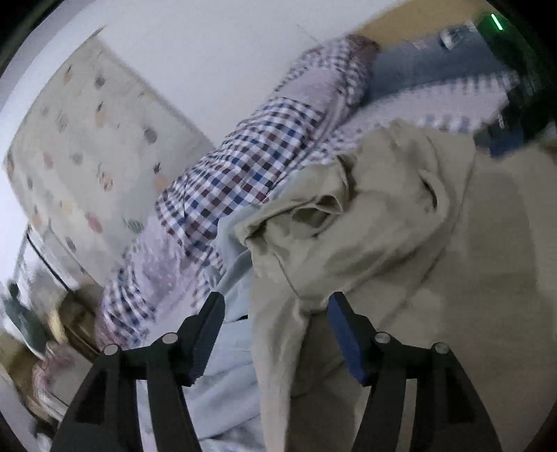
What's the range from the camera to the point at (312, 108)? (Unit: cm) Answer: About 65.9 centimeters.
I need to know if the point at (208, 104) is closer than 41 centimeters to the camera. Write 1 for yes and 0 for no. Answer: 0
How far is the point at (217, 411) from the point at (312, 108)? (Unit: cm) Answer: roughly 84.5 centimeters
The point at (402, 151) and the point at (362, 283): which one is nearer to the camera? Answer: The closer one is the point at (362, 283).
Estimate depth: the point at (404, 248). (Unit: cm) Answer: 16.8 centimeters.
